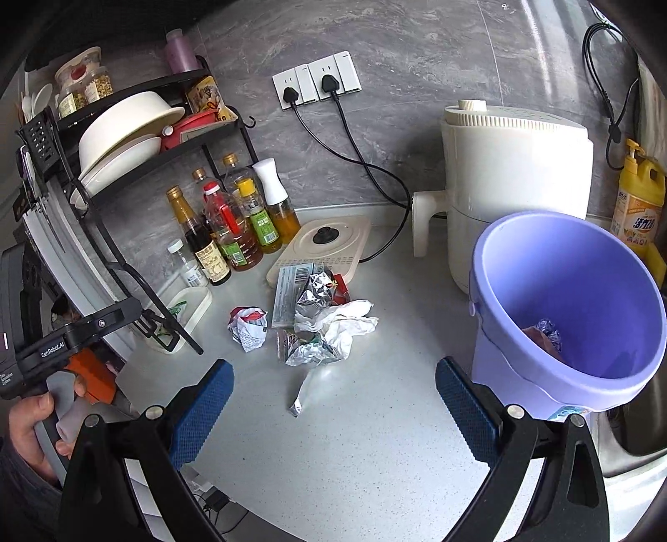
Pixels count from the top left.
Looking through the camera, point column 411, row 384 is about 27.8 centimeters away.
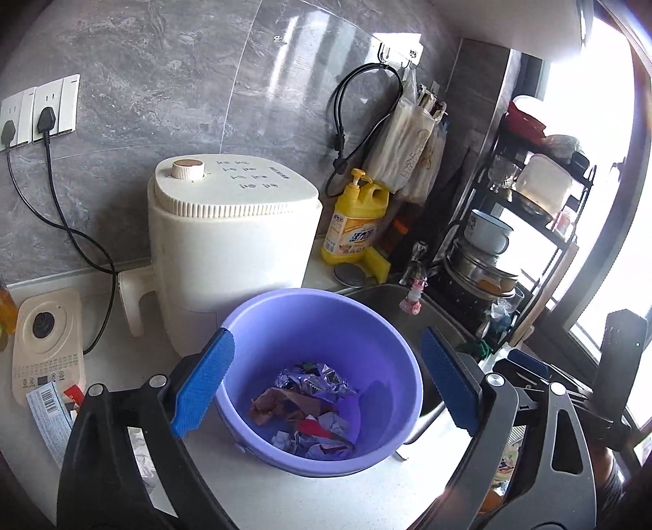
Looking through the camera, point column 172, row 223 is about 18.7 centimeters away.
